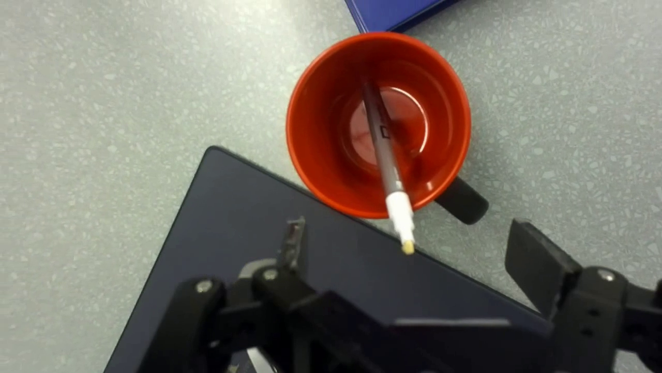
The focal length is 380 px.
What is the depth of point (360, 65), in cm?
20.8
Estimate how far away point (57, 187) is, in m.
0.33
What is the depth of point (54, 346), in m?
0.35
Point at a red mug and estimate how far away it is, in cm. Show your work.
Pixel: (387, 57)
Opposite edges: (289, 153), (470, 118)
Size in pixels = √((470 − 289)² + (153 − 118)²) = 184 px
True size ≈ 8.7 cm
Depth = focal length × true size / size in pixels = 380 × 8.7 / 184 = 18.0 cm
